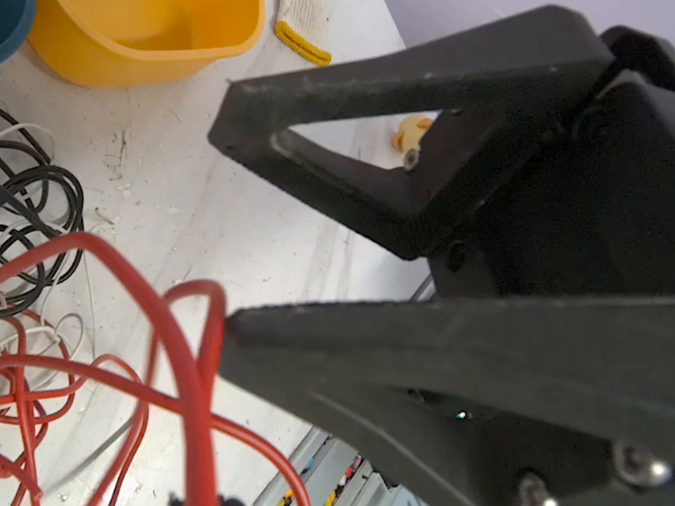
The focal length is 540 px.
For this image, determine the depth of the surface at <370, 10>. 605 mm
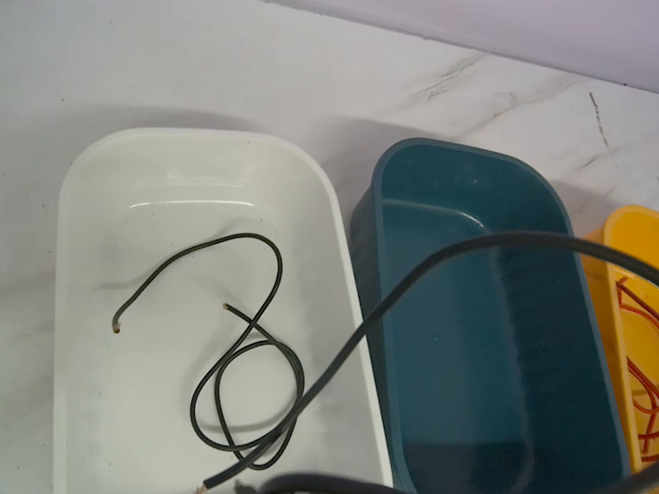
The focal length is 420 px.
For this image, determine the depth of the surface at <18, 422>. 216 mm
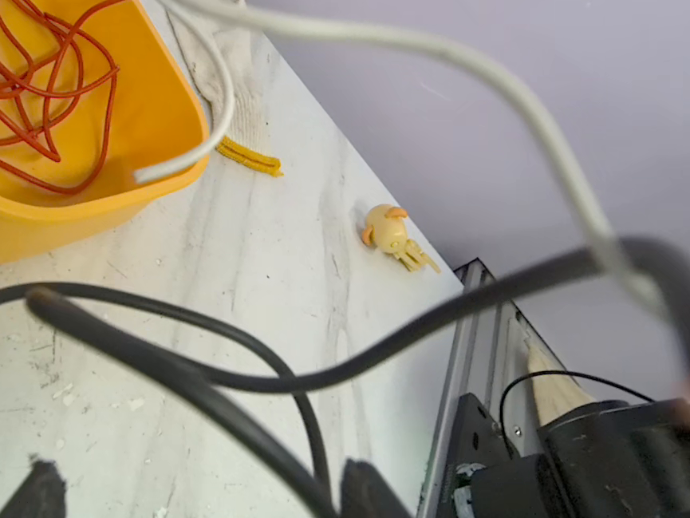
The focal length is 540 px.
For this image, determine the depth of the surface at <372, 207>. 558 mm
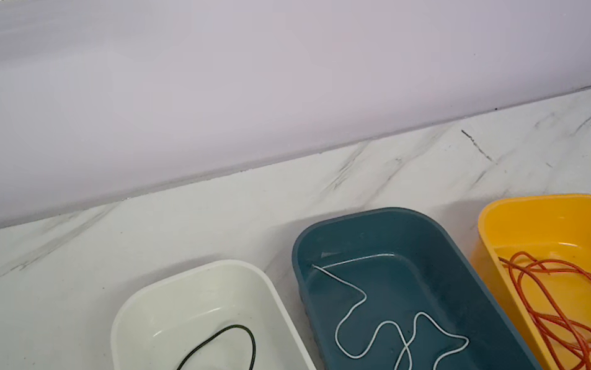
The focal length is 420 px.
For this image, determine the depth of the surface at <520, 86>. 762 mm
